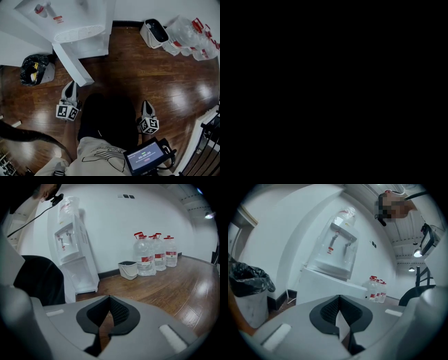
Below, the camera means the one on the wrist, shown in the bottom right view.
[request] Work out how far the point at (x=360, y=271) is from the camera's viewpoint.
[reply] About 0.872 meters from the camera.
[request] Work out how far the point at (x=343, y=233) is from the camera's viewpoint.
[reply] About 0.336 meters from the camera.
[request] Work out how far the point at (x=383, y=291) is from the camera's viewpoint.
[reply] About 0.958 meters from the camera.
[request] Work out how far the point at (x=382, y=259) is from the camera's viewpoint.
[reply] About 1.302 meters from the camera.
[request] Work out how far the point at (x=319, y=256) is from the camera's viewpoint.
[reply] About 0.291 meters from the camera.
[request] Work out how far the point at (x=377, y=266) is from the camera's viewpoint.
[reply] About 1.155 meters from the camera.
